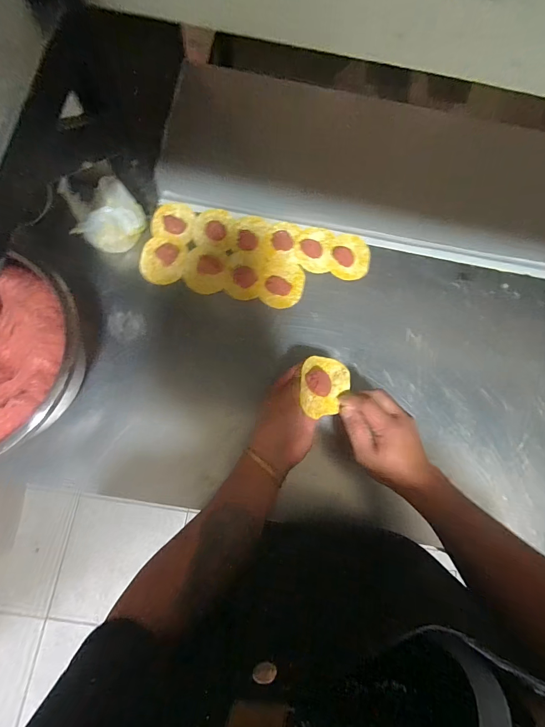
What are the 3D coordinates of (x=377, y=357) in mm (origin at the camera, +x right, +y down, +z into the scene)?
(176, -10, 570)

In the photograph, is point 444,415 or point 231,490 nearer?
point 231,490

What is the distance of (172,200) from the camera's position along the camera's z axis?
595 millimetres

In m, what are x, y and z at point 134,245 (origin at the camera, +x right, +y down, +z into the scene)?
(-0.231, -0.199, 0.567)

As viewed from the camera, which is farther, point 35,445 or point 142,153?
point 35,445

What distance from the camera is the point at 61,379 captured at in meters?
0.393

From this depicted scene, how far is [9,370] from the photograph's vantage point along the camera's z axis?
41.4 centimetres

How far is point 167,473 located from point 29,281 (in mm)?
320

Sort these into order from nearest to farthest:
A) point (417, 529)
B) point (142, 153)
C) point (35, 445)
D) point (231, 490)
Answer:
point (231, 490)
point (417, 529)
point (142, 153)
point (35, 445)

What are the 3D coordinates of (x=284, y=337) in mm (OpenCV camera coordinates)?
(20, -43, 564)

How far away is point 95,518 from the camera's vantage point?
1.179 meters

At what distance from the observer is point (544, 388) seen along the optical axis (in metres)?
0.570

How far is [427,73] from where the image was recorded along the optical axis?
2.073 feet

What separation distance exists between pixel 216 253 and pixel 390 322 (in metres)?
0.320

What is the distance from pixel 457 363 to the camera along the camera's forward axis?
1.887ft

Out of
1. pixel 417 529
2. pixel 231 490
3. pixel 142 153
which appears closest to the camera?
pixel 231 490

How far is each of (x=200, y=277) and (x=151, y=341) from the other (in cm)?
13.3

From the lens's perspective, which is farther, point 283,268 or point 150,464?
point 283,268

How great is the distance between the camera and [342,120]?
72.4 cm

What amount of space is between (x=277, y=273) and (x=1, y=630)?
1446 mm

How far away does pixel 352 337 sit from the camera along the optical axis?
0.573m

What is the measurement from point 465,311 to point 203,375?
469 millimetres

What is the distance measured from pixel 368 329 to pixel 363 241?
0.159 metres
